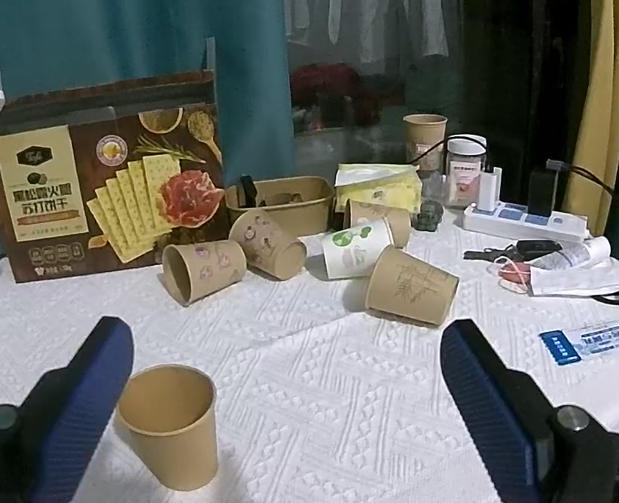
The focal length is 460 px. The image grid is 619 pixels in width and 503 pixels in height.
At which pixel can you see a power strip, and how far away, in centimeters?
(526, 220), 63.9 centimeters

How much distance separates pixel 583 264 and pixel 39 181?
0.733m

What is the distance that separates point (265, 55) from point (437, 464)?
58.2 centimetres

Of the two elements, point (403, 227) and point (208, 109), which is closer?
point (208, 109)

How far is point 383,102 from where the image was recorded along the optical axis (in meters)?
1.312

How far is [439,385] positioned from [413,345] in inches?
2.55

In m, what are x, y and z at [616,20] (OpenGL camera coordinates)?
(0.716, 0.496, -0.786)

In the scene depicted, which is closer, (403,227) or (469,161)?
(403,227)

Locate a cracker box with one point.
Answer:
(108, 182)

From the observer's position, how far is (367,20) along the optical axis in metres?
1.238

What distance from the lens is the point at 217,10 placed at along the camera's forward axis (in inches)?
23.92

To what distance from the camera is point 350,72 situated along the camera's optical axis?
1.225 metres

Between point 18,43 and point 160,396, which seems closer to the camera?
point 160,396

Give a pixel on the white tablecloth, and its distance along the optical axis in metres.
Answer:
(338, 370), 0.440 metres

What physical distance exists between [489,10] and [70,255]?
4.040 feet

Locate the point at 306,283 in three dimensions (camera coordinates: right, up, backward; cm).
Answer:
(-0.3, -4.1, -59.1)

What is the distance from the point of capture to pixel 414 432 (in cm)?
36.2

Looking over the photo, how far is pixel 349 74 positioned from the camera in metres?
1.212

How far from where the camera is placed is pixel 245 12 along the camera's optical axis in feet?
1.982

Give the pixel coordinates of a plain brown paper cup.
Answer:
(172, 425)

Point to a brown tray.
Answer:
(278, 201)

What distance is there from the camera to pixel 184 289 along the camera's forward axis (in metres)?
0.574
